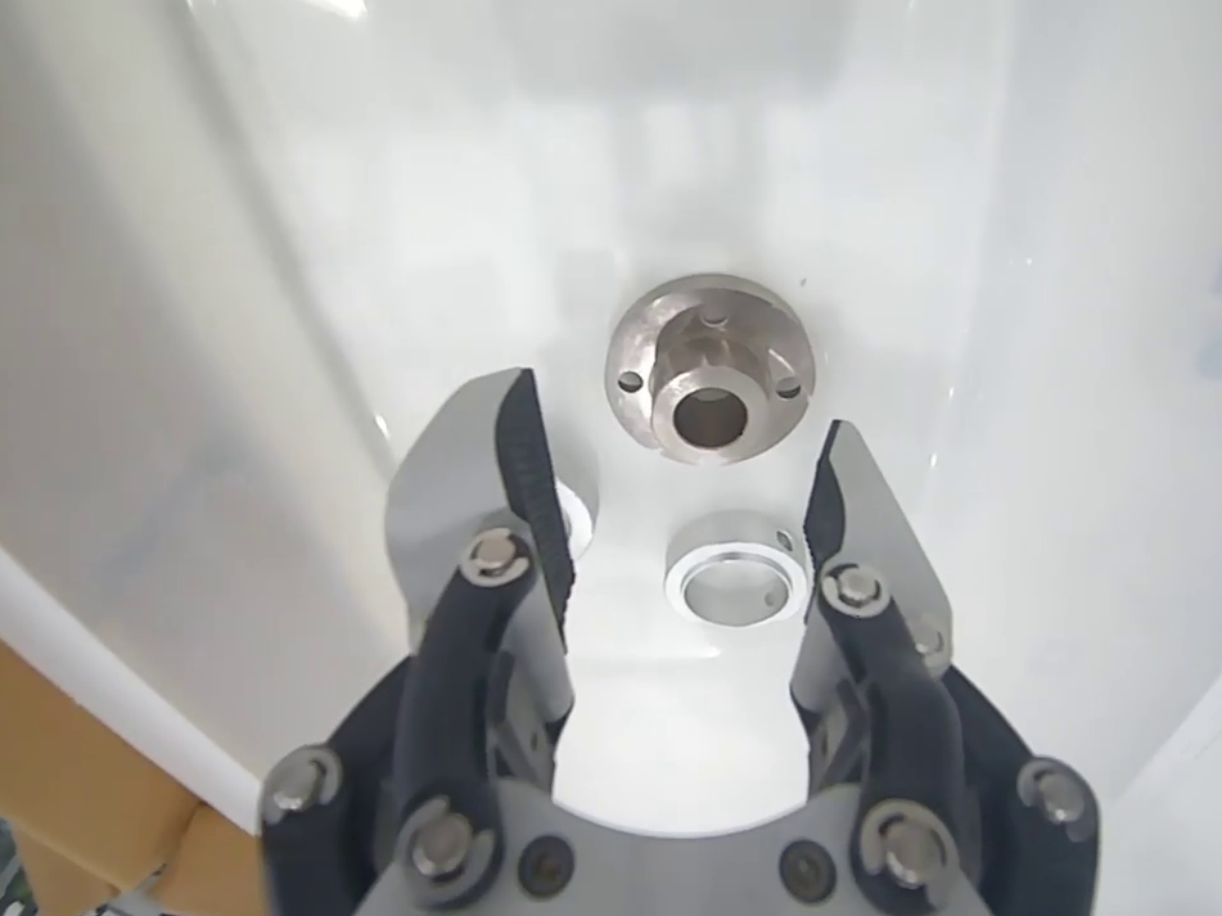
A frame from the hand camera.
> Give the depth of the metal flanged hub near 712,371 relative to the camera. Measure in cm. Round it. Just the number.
15
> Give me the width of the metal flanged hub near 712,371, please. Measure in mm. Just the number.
54
